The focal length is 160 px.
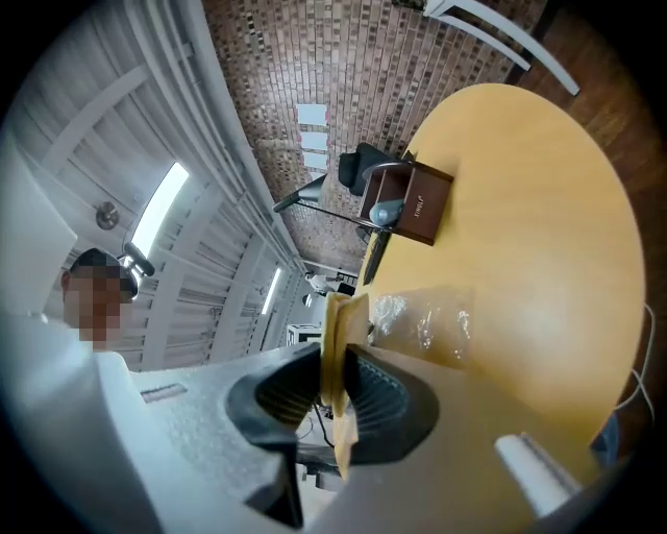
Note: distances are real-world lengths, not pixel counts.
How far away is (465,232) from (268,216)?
140.59 inches

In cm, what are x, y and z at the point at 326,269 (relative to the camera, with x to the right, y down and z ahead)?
(-29.1, 10.8, 529.2)

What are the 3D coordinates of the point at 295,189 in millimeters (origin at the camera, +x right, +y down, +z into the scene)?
(-622, -1206, 2266)

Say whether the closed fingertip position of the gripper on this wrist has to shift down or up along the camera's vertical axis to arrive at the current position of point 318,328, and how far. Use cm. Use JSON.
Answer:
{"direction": "down", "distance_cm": 7.3}

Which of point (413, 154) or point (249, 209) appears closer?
point (413, 154)

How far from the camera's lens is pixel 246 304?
3.735m

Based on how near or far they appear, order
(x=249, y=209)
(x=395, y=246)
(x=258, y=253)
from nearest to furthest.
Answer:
(x=395, y=246) → (x=249, y=209) → (x=258, y=253)

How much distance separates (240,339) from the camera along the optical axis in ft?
12.121

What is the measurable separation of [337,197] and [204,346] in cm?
371.0

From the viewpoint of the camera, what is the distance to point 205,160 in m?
1.245

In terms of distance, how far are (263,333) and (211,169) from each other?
4.502 metres

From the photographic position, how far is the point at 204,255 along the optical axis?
211.0cm

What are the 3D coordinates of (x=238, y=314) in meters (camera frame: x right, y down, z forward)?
(-1.986, 0.982, 2.836)

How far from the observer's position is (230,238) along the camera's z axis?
2.653 metres

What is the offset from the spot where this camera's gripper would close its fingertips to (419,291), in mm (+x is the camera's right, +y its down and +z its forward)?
(126, -18, 99)

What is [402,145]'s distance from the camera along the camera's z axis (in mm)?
1215

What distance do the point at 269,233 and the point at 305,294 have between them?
245.3cm

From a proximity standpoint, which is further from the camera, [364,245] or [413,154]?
[364,245]

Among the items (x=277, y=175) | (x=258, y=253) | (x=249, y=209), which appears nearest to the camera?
(x=277, y=175)

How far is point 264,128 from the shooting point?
4.407 ft

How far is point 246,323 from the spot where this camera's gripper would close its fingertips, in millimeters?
4796

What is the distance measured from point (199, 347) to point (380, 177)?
374.3cm

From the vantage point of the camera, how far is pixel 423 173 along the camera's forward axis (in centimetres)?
17.2

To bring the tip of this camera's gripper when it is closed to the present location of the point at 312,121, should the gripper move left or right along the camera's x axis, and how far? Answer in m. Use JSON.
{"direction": "left", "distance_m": 0.221}

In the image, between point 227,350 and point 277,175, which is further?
point 227,350

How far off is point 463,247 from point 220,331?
3802 millimetres

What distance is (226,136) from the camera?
1438 mm
